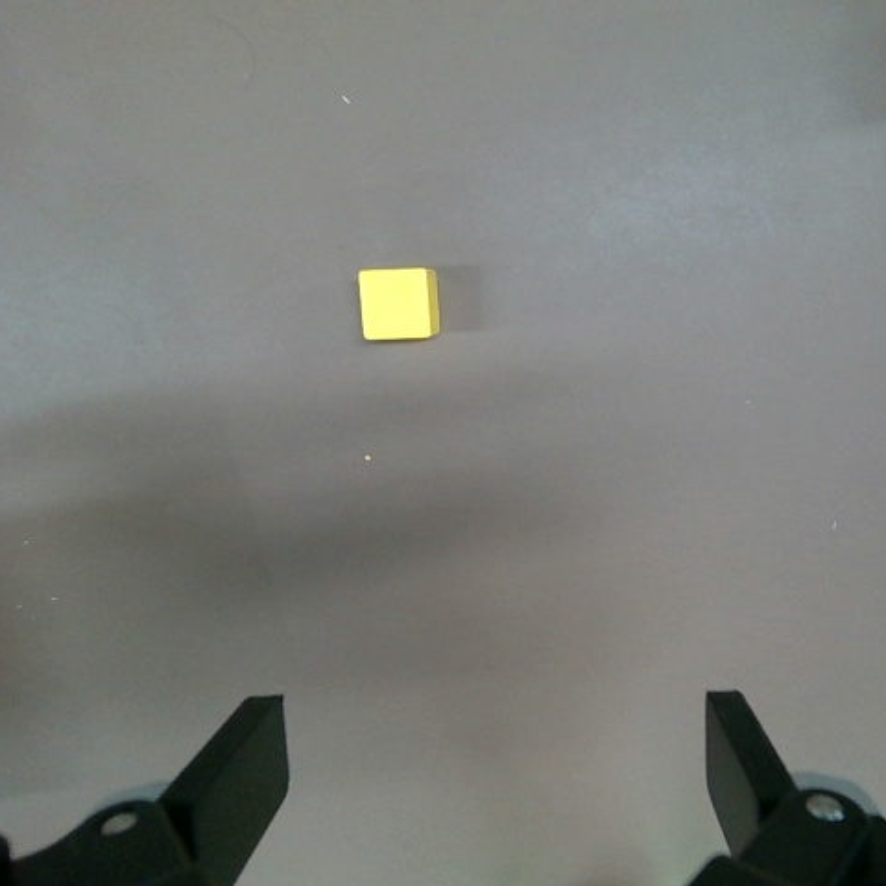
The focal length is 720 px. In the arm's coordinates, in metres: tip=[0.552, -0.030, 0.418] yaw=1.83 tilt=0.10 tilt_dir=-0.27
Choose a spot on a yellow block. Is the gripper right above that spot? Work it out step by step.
Yellow block: pixel (397, 296)
Spot straight below the gripper: (552, 412)
Gap right in the image ≈ -0.108 m
Gap up in the image ≈ 0.094 m
Image right, in the arm's axes = (cos(yaw), sin(yaw)) = (cos(1.83), sin(1.83)) = (-0.256, 0.967)
Image up, in the arm's axes = (-sin(yaw), cos(yaw)) = (-0.967, -0.256)
Move = gap right × image right + gap up × image up = -0.108 × (-0.256, 0.967) + 0.094 × (-0.967, -0.256) = (-0.063, -0.129) m
New position = tip + move = (0.552, -0.030) + (-0.063, -0.129) = (0.489, -0.159) m
Distance to move = √((-0.063)² + (-0.129)²) = 0.144 m
Lined up (within 0.02 m)? 0.144 ≥ 0.02, so no
